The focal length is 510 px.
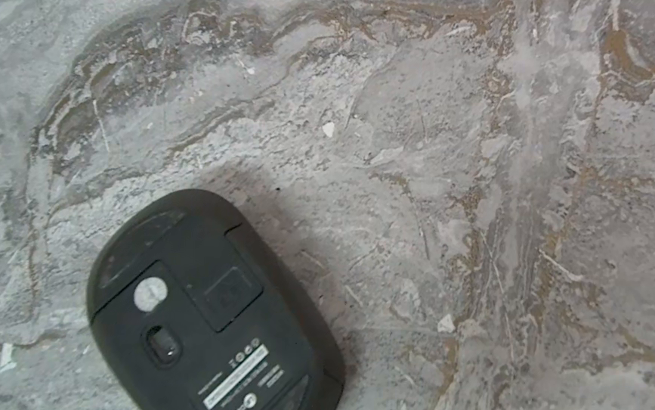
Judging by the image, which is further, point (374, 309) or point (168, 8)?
point (168, 8)

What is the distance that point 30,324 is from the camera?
245mm

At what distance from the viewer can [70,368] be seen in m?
0.23

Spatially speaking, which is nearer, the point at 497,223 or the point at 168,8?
the point at 497,223

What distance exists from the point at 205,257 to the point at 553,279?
121 mm

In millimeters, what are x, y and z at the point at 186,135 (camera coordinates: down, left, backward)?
(-30, 58, -240)

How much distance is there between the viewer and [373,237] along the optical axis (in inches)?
7.88

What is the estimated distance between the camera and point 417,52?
20.9 cm

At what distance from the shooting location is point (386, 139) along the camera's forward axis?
0.21m

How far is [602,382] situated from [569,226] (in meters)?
0.05

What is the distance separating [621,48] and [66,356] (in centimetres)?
25.0

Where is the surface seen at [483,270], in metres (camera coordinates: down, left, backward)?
(0.022, -0.058, -0.182)

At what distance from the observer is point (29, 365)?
0.791ft

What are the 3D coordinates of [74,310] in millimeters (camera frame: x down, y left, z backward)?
(38, 98, -239)

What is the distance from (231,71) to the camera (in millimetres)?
239

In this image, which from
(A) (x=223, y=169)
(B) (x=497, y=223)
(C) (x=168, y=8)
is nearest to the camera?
(B) (x=497, y=223)

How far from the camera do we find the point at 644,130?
0.17 m

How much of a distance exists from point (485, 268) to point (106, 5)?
219 mm

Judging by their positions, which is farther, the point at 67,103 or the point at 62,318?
the point at 67,103

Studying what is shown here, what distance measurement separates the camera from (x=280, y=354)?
177mm

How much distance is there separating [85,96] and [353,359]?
0.17m

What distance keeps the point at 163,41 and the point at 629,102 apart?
210 millimetres

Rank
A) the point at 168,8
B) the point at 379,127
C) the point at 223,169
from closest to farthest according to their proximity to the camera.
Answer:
the point at 379,127, the point at 223,169, the point at 168,8
